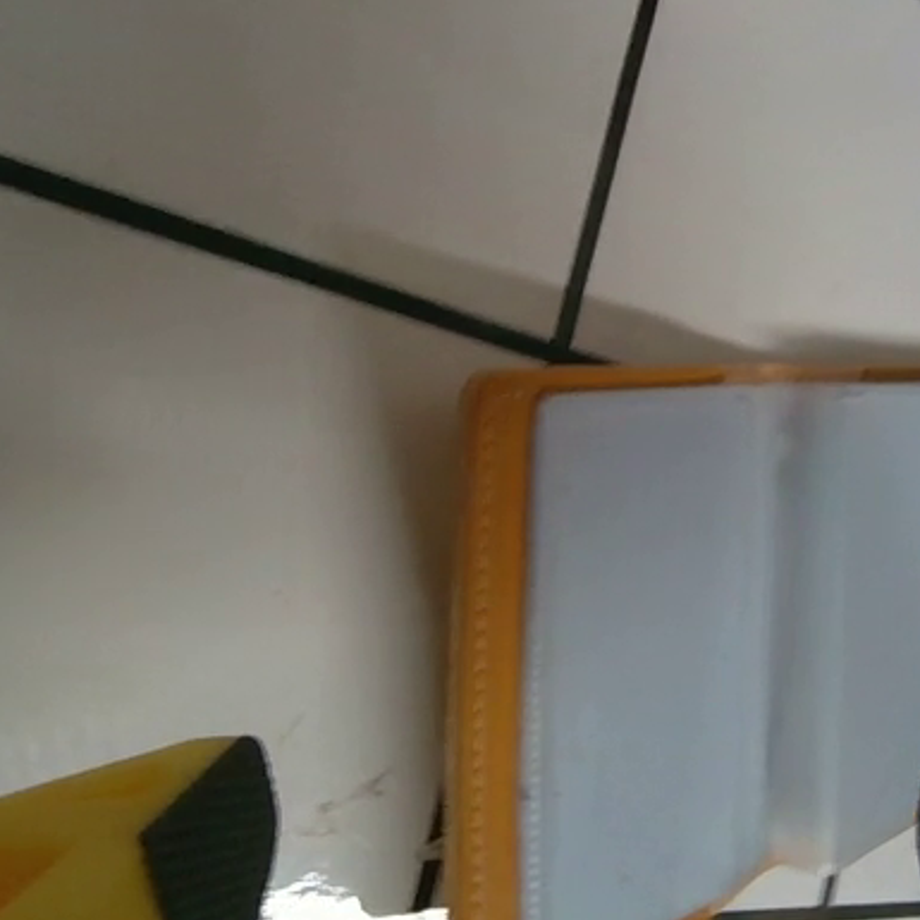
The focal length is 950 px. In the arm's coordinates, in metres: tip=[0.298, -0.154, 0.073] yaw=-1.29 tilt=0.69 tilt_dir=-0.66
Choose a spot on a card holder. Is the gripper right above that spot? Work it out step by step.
Card holder: pixel (756, 651)
Where the gripper would land: (365, 632)
Gap right in the image ≈ 0.073 m
Gap up in the image ≈ -0.012 m
Image right, in the arm's axes = (cos(yaw), sin(yaw)) = (cos(-1.29), sin(-1.29)) = (0.277, -0.961)
Image up, in the arm's axes = (-sin(yaw), cos(yaw)) = (0.961, 0.277)
Move = gap right × image right + gap up × image up = 0.073 × (0.277, -0.961) + (-0.012) × (0.961, 0.277) = (0.009, -0.073) m
Goal = tip + move = (0.298, -0.154) + (0.009, -0.073) = (0.307, -0.227) m
Distance to move = √(0.009² + (-0.073)²) = 0.074 m
Lined up (within 0.02 m)? 0.074 ≥ 0.02, so no
